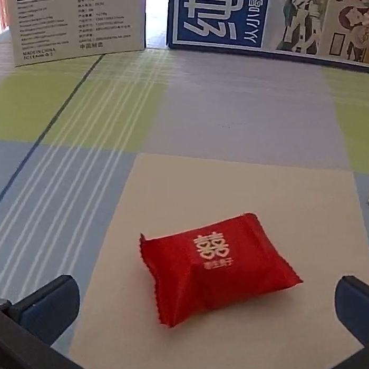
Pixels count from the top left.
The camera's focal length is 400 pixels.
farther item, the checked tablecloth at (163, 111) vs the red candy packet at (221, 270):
The checked tablecloth.
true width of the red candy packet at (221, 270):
0.037 m.
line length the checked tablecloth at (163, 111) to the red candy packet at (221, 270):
0.161 m.
